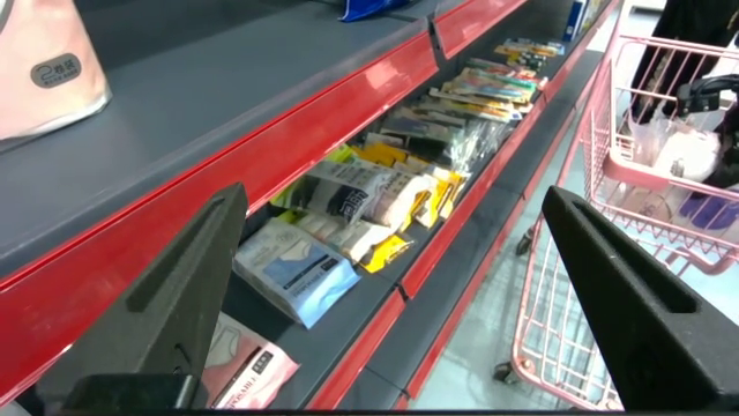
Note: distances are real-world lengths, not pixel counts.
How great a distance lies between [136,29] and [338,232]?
16.69 inches

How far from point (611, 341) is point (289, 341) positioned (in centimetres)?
54.5

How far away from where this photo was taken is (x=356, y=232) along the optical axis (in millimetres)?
684

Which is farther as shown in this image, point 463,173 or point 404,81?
point 463,173

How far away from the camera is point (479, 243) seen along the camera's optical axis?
118.0 centimetres

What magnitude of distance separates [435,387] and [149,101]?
100.0 cm

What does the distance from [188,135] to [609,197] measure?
64.5 cm

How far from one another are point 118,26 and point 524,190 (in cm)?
128.8

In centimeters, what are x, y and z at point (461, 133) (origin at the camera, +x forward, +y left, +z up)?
(89.1, -22.3, 19.3)

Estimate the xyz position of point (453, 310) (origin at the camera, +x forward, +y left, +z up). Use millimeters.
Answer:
(1029, -235, -258)

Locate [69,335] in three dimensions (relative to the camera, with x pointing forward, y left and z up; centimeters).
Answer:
(16.7, 13.2, -5.3)

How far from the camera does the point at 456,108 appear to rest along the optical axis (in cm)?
102.0

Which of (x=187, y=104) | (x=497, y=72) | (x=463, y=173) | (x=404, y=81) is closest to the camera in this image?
(x=187, y=104)

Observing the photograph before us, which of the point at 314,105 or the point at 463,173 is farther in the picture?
the point at 463,173

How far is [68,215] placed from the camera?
0.548ft

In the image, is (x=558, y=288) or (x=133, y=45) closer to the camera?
(x=133, y=45)

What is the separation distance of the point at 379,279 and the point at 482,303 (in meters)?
0.658

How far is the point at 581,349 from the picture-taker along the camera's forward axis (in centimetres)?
107.8

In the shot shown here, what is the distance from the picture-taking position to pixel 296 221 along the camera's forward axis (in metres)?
0.743

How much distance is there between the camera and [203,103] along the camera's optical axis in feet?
0.788

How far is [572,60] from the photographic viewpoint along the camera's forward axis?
131.7cm

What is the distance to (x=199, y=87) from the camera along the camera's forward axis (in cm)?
26.0

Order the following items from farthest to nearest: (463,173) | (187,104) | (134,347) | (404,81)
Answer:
1. (463,173)
2. (404,81)
3. (187,104)
4. (134,347)
